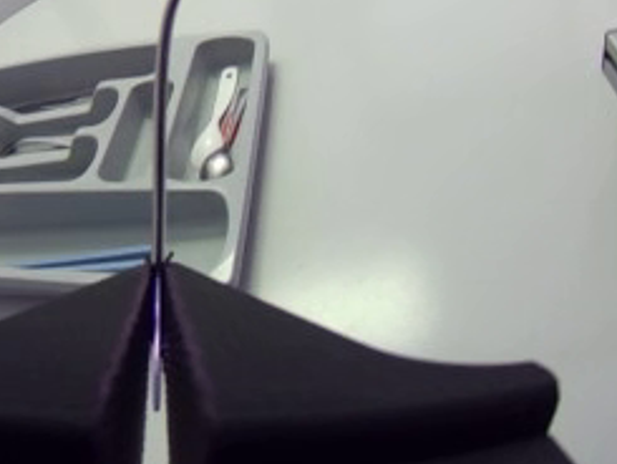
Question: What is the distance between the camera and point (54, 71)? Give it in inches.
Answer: 21.4 inches

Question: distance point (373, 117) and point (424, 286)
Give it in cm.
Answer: 16.5 centimeters

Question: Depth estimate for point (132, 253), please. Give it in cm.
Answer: 40.6 centimeters

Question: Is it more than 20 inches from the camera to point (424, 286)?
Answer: no

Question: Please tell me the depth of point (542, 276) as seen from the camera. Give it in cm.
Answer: 33.9 centimeters

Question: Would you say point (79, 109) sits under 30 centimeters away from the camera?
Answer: no

